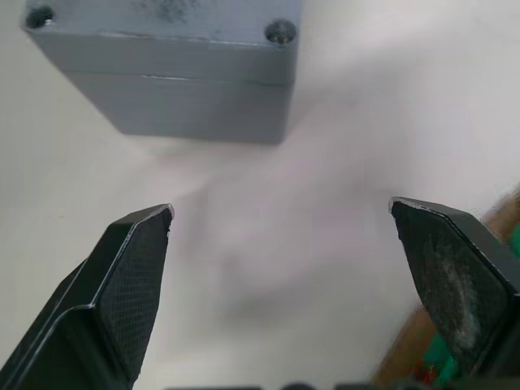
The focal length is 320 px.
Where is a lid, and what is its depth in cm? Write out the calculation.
Location: (175, 19)
Edge pixels: (37, 41), (296, 41)
Size in pixels = 296 − 37 = 259 px
Real size ≈ 6.5 cm
Distance from the camera = focal length × real size ÷ size in pixels = 320 × 6.5 ÷ 259 = 8.0 cm
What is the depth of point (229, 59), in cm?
8.1
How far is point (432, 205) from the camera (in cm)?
8.6
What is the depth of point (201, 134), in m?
0.125
